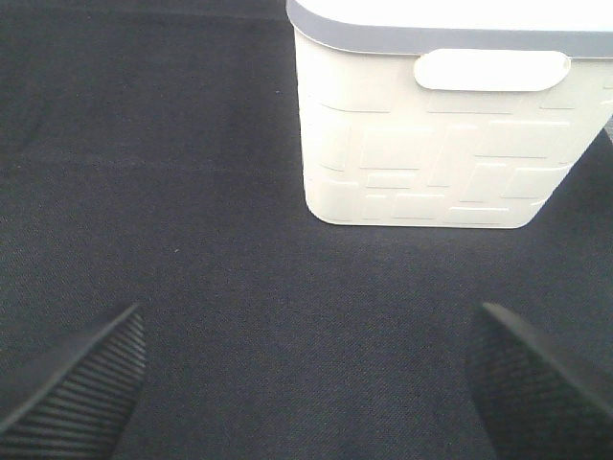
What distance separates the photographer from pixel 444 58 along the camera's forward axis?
0.245m

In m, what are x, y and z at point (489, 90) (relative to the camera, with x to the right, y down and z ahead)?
(0.102, -0.069, 0.270)

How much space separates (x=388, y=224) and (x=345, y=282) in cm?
6.5

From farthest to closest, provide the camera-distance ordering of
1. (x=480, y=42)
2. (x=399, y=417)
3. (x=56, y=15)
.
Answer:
(x=56, y=15) > (x=399, y=417) > (x=480, y=42)

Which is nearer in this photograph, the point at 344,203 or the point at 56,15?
the point at 344,203

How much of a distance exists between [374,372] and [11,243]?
297 mm

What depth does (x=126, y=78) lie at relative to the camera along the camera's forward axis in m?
0.520

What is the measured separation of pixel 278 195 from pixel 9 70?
338 millimetres

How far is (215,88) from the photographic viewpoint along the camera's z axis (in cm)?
51.5

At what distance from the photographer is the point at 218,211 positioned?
411 millimetres

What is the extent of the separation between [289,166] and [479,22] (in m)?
0.242

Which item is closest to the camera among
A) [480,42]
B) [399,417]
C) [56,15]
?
[480,42]

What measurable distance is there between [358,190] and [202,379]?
171 mm

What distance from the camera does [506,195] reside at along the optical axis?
1.178 ft

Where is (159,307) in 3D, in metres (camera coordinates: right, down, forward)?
(-0.108, 0.069, 0.354)

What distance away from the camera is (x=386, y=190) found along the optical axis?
0.354m

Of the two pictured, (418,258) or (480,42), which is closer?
(480,42)

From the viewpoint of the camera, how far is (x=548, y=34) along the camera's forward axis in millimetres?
232

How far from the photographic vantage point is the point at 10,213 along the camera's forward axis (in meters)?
0.401

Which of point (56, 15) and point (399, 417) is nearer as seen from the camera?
point (399, 417)

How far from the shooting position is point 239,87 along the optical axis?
0.518 meters

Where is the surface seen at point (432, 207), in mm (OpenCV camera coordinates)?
(98, -5, 375)

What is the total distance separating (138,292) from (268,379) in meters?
0.120
